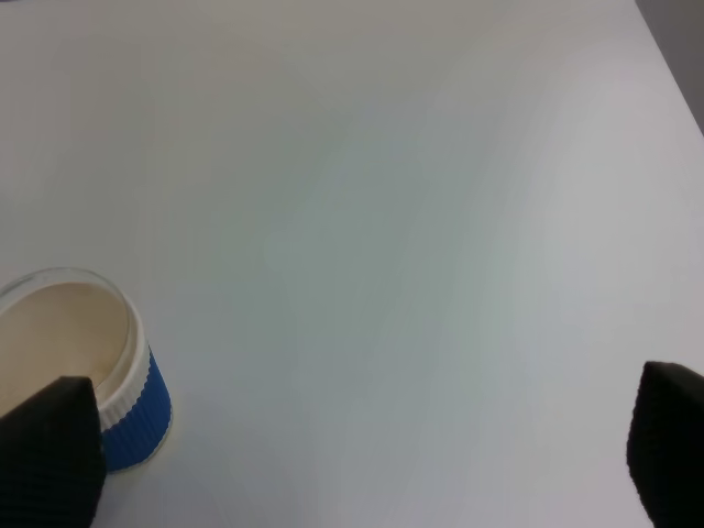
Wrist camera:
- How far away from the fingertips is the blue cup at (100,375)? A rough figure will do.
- The fingertips are 197 mm from the blue cup at (100,375).
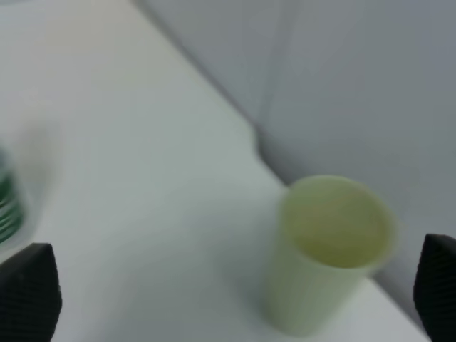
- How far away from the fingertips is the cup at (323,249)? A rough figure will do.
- The fingertips are 206 mm from the cup at (323,249).
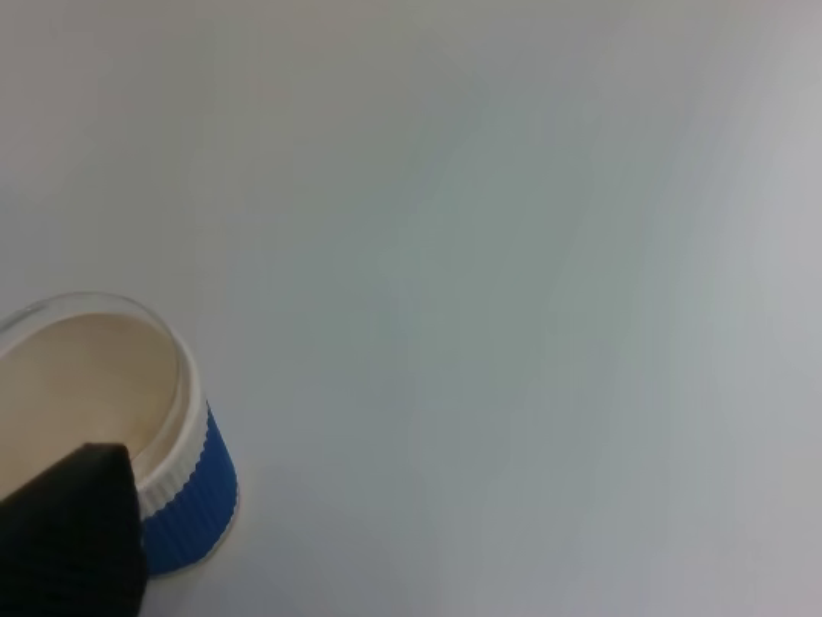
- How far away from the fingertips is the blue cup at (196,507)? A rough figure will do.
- The fingertips are 226 mm from the blue cup at (196,507).
